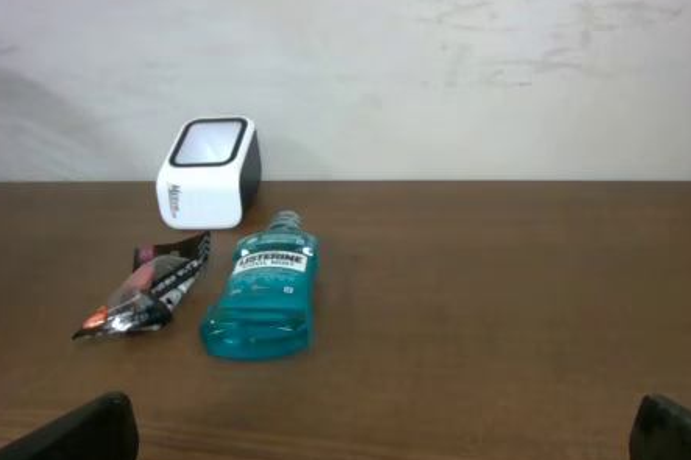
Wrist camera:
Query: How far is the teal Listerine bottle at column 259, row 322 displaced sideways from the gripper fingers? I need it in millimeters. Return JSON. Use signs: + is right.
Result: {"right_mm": -84}
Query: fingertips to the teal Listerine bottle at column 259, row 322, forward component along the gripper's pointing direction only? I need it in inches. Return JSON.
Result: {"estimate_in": 8.8}
